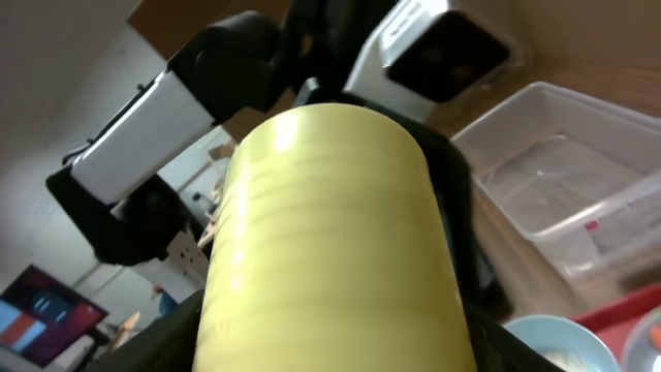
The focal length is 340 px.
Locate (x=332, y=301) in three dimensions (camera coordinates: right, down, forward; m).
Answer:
(0.001, 0.023, 0.065)

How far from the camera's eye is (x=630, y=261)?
0.37 metres

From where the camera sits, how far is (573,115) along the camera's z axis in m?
0.51

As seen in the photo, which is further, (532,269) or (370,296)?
(532,269)

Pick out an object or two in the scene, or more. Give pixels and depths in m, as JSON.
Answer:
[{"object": "yellow cup", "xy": [331, 238], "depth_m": 0.072}]

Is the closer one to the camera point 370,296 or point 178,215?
point 370,296

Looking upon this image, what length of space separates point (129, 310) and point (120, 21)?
2332mm

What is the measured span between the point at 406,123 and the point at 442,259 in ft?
0.34

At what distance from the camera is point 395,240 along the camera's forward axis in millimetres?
75

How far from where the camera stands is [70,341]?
129.5 cm

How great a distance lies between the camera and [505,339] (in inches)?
2.60

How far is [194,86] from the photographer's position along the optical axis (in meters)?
0.25

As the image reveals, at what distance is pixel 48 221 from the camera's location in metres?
2.56

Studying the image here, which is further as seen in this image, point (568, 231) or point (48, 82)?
point (48, 82)

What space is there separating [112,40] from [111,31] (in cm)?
5.7

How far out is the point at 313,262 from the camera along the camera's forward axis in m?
0.07

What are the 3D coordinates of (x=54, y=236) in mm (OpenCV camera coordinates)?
(-2143, 398, 2603)

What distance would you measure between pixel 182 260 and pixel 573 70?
32.24 inches
